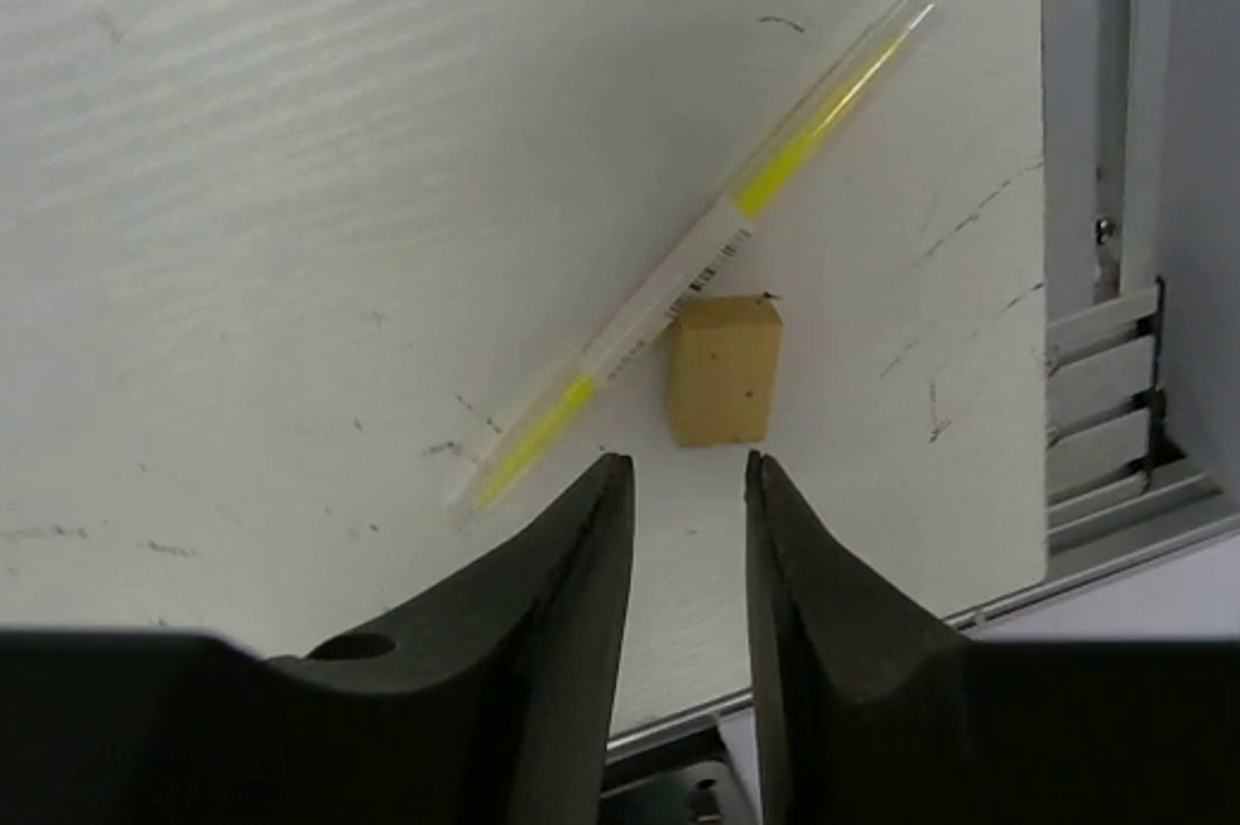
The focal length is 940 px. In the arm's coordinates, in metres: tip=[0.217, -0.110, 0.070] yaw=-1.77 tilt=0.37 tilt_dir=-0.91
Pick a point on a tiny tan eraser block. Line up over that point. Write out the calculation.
Tiny tan eraser block: pixel (723, 368)
Spot straight below the gripper: (625, 283)
Offset right in the picture ~ 0.019 m
Offset up in the picture ~ -0.018 m
Picture right, in the arm's axes = (cos(yaw), sin(yaw)) = (cos(-1.77), sin(-1.77)) = (-0.198, -0.980)
Picture up, in the arm's axes = (-sin(yaw), cos(yaw)) = (0.980, -0.198)
Move = offset right * picture right + offset up * picture up = 0.019 * (-0.198, -0.980) + (-0.018) * (0.980, -0.198) = (-0.021, -0.015) m
New position = tip + move = (0.217, -0.110) + (-0.021, -0.015) = (0.196, -0.125) m
Length of the move = sqrt((-0.021)**2 + (-0.015)**2) = 0.026 m
Lined up before the move (within 0.02 m)? 0.026 >= 0.02, so no
